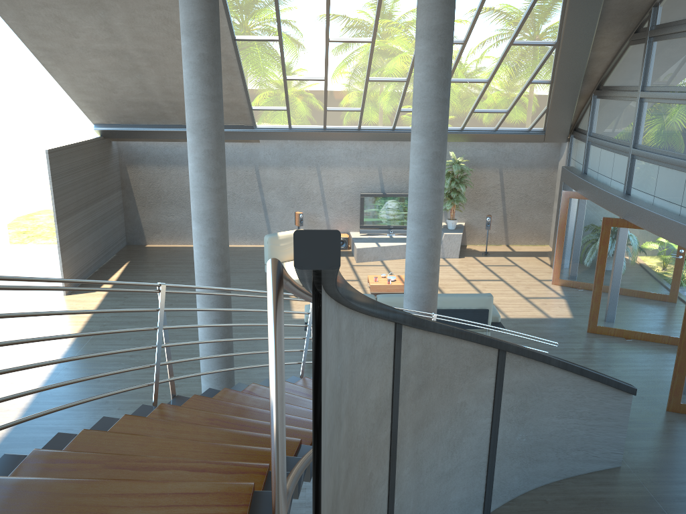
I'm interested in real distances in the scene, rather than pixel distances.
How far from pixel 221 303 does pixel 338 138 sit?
778 centimetres

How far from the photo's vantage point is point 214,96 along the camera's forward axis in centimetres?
591

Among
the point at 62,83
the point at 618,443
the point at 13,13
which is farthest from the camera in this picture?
the point at 62,83

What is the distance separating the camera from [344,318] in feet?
8.41

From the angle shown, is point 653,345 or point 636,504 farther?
point 653,345

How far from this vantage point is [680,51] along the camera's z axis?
8271 mm

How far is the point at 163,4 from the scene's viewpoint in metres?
8.90

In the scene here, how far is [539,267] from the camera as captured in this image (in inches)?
533

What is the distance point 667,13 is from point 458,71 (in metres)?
3.39

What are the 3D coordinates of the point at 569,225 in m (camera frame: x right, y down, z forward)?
(4.55, -0.64, 11.93)

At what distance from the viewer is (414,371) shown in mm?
4080

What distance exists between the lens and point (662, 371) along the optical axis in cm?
864

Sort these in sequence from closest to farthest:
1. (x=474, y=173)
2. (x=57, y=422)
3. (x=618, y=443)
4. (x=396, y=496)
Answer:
(x=396, y=496) → (x=618, y=443) → (x=57, y=422) → (x=474, y=173)

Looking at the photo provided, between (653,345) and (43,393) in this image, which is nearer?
(43,393)

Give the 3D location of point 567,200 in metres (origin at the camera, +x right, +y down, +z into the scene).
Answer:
(4.46, -1.13, 11.82)

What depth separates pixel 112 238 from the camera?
45.5 feet

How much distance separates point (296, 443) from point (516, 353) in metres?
2.98

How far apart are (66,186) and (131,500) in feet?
35.2

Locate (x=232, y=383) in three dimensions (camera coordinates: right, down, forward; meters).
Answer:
(-1.27, 1.46, 6.87)

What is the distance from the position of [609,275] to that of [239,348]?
603 centimetres

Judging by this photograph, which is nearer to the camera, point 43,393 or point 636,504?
point 636,504

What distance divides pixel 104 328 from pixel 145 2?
204 inches

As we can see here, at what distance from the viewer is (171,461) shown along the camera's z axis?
233 cm
